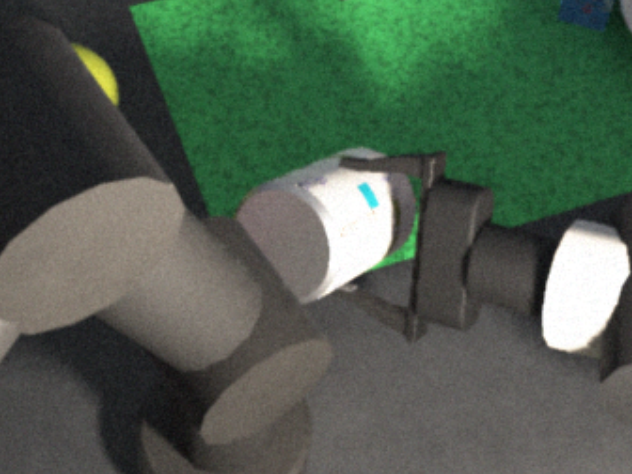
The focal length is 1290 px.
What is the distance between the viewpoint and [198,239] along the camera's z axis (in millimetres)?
571

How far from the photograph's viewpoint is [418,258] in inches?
29.93

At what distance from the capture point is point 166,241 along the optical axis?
1.616ft

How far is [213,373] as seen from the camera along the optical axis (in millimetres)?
638
